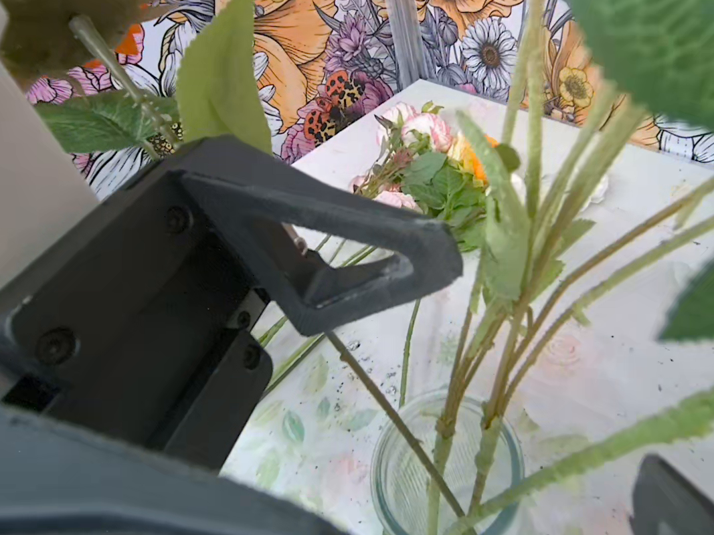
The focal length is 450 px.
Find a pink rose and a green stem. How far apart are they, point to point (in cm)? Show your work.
Pink rose: pixel (429, 124), depth ≈ 63.7 cm
Green stem: pixel (98, 43), depth ≈ 14.1 cm
Difference across the image ≈ 14.8 cm
Depth difference = 63.7 − 14.1 = 49.6 cm
Total distance = √(difference across the image² + depth difference²) = √(14.8² + 49.6²) = 51.8 cm
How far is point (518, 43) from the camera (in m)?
0.731
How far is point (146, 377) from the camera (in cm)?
11.8
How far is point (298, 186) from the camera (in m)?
0.116
